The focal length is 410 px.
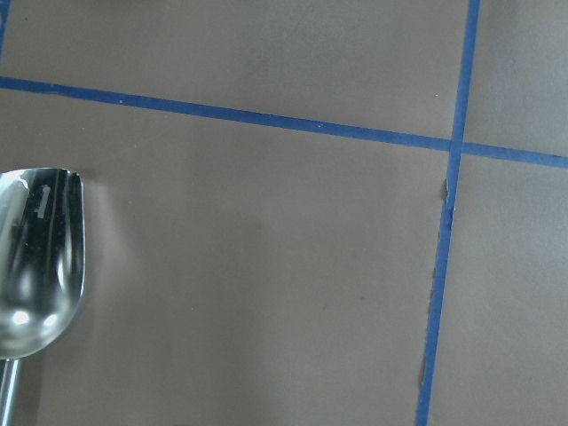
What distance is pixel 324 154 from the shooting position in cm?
35.1

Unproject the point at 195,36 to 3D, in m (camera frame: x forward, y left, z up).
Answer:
(0.353, 0.077, 0.151)

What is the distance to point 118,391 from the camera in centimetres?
34.0

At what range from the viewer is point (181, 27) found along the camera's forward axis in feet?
1.159

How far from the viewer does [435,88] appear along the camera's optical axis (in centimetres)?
35.5

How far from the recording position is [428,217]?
13.77 inches

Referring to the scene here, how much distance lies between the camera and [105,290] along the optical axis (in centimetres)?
34.3

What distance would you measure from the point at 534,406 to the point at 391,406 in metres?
0.122

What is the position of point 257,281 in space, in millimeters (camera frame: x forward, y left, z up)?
(346, 23, -59)

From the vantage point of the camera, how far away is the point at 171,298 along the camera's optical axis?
0.344m

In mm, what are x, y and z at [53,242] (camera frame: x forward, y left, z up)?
(328, 185, -25)

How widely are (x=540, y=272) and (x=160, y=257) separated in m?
0.324

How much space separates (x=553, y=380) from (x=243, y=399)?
26.3 cm

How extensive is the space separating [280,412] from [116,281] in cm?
17.4

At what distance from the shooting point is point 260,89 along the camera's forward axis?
35.2 centimetres

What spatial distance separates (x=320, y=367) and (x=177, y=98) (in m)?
0.259

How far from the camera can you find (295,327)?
344 millimetres

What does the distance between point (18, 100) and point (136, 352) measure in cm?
23.6
